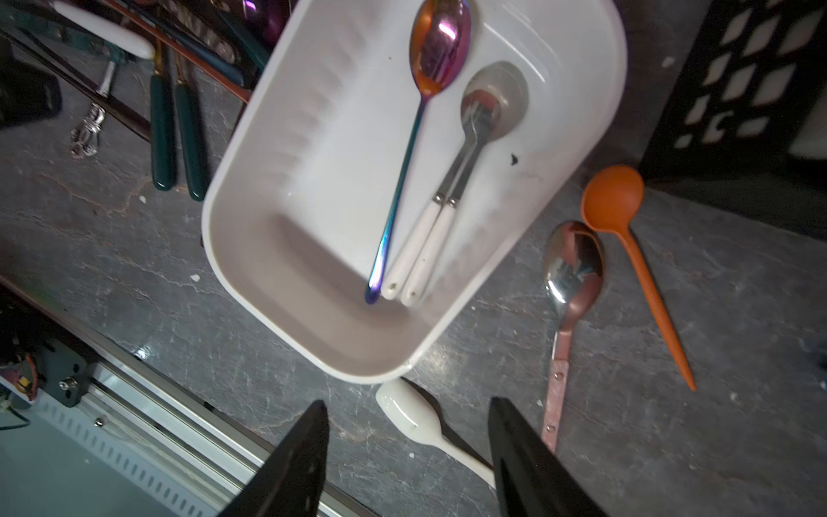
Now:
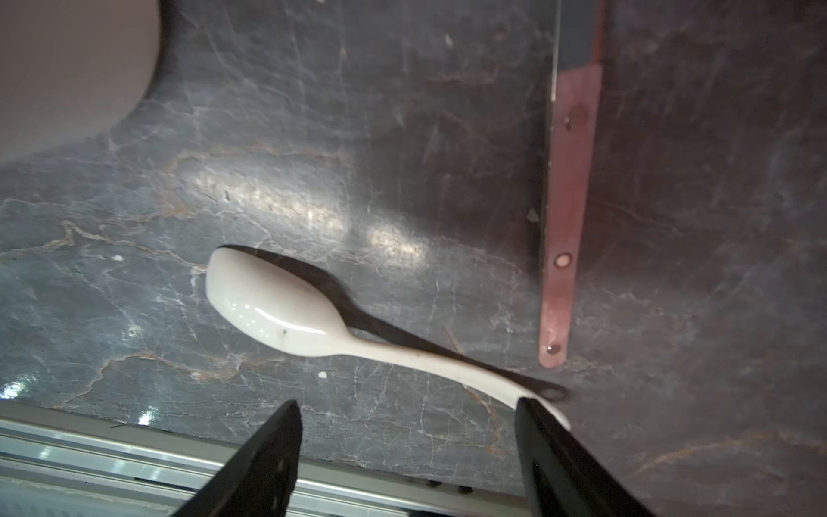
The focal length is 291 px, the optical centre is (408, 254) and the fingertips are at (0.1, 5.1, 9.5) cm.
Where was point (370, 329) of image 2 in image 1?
[448, 436]
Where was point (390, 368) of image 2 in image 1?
[450, 462]
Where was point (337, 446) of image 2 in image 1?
[399, 509]
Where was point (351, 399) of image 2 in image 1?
[421, 476]
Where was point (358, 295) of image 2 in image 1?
[448, 416]
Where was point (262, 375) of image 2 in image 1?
[378, 445]
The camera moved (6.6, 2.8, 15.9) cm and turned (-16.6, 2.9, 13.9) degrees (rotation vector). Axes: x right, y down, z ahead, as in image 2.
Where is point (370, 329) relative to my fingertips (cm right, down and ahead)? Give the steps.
In image 1: (448, 436)
Lens distortion: small
With the camera's turn undone = (448, 436) rotated by (16.6, -2.9, -13.9) degrees = (457, 323)
Parallax in x = 457 - 370 = 87 px
Pixels from centre = 457 - 408 = 49 px
Depth = (focal length * move right - pixels from centre * move ahead) / parallax = (291 * 6.6 - 49 * 15.9) / 87 = (1920.6 - 779.1) / 87 = 1141.5 / 87 = 13.1 cm
Right of the camera ~ -1.7 cm
Down from the camera ~ 3.1 cm
From the fingertips = (right, down, depth) - fingertips = (-1.7, 3.1, 13.1) - (0.1, 5.1, 9.5) = (-1.8, -2.0, 3.6) cm
Between the fingers? no
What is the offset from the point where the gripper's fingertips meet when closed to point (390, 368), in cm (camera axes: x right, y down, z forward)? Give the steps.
In image 1: (450, 462)
Lens distortion: small
With the camera's turn undone = (450, 462) rotated by (16.6, -2.9, -13.9) degrees = (463, 342)
Parallax in x = 463 - 390 = 73 px
Pixels from centre = 463 - 408 = 55 px
Depth = (focal length * move right - pixels from centre * move ahead) / parallax = (291 * 6.6 - 55 * 15.9) / 73 = (1920.6 - 874.5) / 73 = 1046.1 / 73 = 14.3 cm
Right of the camera ~ -0.9 cm
Down from the camera ~ 5.3 cm
From the fingertips = (right, down, depth) - fingertips = (-0.9, 5.3, 14.3) - (0.1, 5.1, 9.5) = (-1.0, 0.2, 4.8) cm
Between the fingers? no
